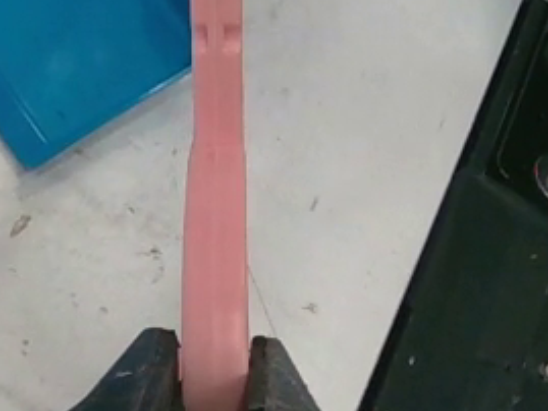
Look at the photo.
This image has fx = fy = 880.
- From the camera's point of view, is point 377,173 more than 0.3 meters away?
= yes
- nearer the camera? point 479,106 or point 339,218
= point 339,218
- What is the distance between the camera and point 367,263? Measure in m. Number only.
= 0.402
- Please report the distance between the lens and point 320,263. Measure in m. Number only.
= 0.391
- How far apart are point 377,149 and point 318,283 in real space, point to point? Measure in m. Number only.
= 0.083
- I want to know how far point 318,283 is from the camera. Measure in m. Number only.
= 0.386
